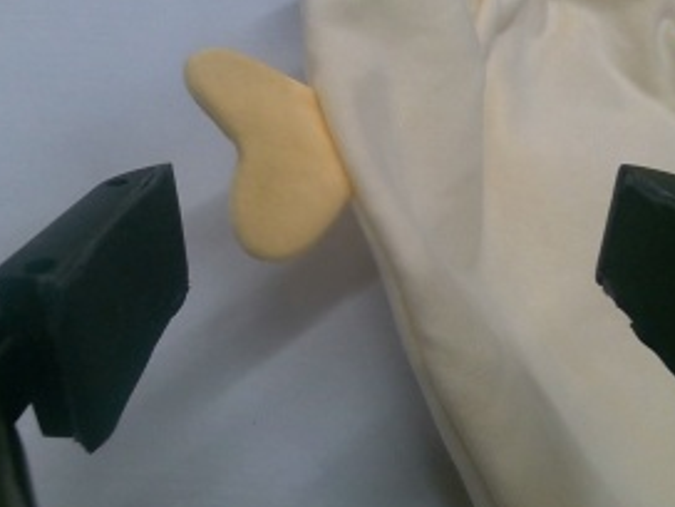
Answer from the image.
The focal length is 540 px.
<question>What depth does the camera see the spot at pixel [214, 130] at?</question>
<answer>15.9 centimeters.</answer>
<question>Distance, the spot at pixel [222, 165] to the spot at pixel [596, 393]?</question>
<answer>11.6 centimeters.</answer>
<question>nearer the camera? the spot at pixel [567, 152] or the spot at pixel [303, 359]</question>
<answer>The spot at pixel [303, 359].</answer>
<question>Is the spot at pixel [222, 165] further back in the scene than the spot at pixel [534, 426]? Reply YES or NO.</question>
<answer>YES.</answer>
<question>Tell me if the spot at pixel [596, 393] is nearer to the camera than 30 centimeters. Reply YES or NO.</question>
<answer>YES.</answer>
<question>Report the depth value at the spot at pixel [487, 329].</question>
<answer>11.5 centimeters.</answer>
